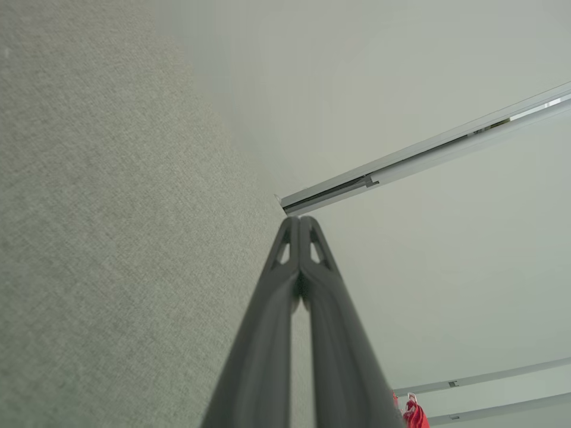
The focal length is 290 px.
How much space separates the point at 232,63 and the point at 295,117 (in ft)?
0.631

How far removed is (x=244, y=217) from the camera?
0.329m

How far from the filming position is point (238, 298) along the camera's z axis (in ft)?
0.856

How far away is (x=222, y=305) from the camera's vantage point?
24.0cm

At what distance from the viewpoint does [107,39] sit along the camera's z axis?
9.80 inches

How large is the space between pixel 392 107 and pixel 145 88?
597mm

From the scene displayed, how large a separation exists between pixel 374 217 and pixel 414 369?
2.652 ft

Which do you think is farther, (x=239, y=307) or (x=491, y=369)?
(x=491, y=369)

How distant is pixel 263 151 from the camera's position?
0.794m

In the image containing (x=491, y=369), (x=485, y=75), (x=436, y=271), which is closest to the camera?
(x=485, y=75)

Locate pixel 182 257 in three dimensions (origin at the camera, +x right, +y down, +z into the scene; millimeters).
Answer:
(-78, 33, 223)

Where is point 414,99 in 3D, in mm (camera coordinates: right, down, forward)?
(313, -278, 679)

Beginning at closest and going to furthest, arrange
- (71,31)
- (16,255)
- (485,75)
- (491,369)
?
(16,255)
(71,31)
(485,75)
(491,369)

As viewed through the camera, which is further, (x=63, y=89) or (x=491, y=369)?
(x=491, y=369)

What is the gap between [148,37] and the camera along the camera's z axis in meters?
0.314

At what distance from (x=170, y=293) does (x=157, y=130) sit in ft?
0.468

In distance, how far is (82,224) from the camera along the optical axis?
16.8 centimetres

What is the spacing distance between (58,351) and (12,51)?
0.168 metres

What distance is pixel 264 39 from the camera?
66.5cm

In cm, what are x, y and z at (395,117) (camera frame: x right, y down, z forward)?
(27.4, -24.2, 70.6)

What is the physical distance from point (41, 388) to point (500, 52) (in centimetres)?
87.2

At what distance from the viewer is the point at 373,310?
104.4 cm

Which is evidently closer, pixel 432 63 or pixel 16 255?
pixel 16 255
